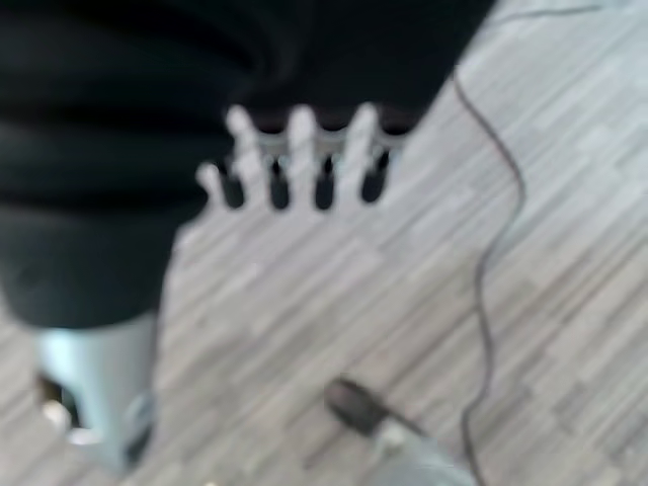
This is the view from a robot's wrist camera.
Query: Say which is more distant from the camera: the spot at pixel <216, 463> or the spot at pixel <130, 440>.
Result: spot at pixel <216, 463>
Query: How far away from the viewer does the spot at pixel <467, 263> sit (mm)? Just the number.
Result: 614
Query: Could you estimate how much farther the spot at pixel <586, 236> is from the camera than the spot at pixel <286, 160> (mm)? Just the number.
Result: 467
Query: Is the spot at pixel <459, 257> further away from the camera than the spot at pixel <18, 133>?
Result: yes
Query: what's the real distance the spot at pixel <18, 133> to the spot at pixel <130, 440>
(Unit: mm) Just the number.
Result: 150
